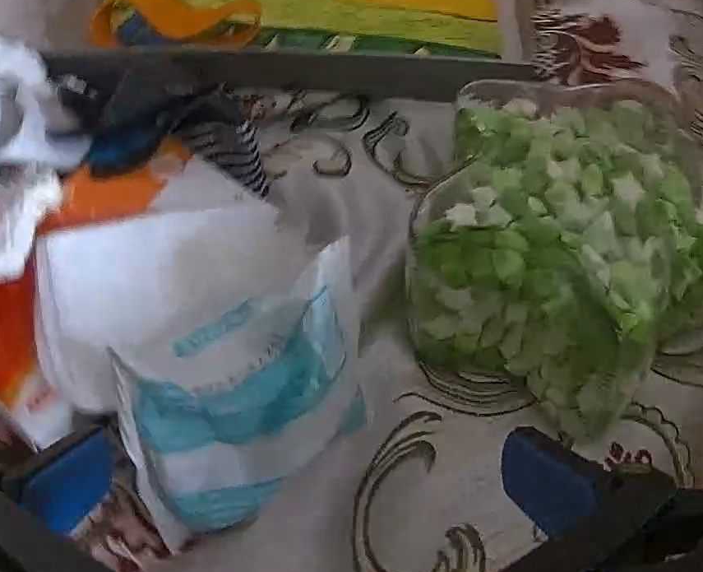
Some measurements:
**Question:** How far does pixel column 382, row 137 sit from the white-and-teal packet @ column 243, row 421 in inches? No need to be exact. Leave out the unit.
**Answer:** 7

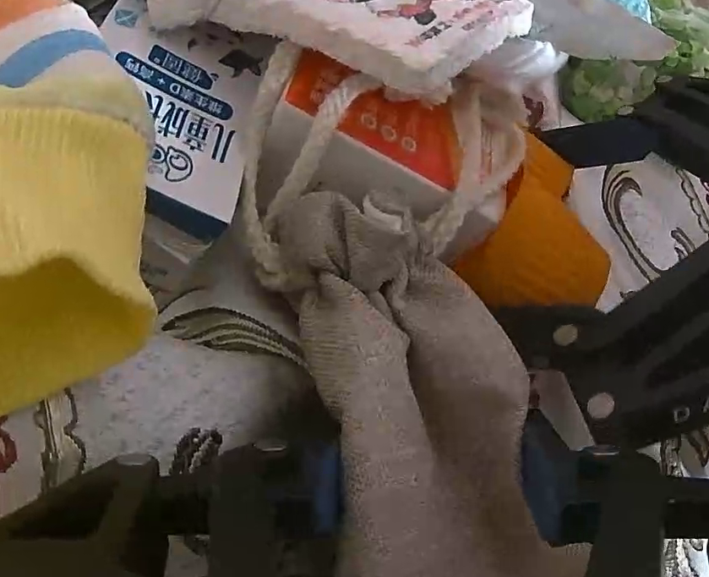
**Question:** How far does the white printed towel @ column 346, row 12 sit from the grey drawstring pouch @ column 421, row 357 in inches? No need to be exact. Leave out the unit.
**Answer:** 3

